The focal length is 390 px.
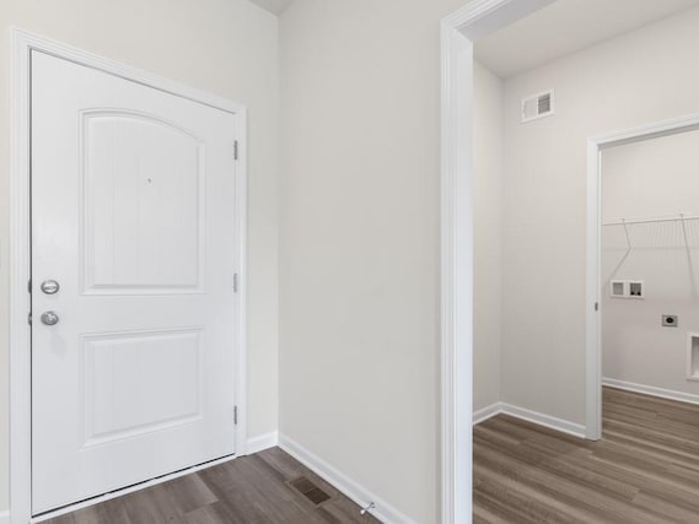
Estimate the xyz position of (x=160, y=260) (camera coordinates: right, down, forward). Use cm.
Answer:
(-101, -1, 210)

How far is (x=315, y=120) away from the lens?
7.44 feet

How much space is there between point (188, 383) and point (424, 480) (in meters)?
1.37

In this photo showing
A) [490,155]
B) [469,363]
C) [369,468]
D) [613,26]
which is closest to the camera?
[469,363]

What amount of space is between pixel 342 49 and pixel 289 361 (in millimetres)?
1853

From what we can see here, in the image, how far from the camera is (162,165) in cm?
211

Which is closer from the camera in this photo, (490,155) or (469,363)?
(469,363)

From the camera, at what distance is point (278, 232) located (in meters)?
2.56

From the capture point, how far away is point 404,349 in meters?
1.72

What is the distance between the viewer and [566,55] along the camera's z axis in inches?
113

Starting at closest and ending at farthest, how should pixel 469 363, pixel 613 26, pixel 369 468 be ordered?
pixel 469 363 < pixel 369 468 < pixel 613 26

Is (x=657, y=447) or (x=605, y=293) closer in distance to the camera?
(x=657, y=447)

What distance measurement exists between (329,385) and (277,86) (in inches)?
76.3

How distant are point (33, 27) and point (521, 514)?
3187mm

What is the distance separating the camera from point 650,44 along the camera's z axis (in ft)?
8.20

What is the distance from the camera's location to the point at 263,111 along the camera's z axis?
251cm

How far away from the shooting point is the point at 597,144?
269 cm

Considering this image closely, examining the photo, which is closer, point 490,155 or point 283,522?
point 283,522

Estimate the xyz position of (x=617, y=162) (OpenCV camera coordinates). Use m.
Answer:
(2.81, -1.04, 3.97)

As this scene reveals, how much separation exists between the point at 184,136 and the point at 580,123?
2.70 m

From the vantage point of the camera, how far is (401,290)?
174cm

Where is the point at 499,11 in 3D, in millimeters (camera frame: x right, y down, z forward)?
(546, -911, 1390)

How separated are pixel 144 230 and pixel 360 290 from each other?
46.4 inches
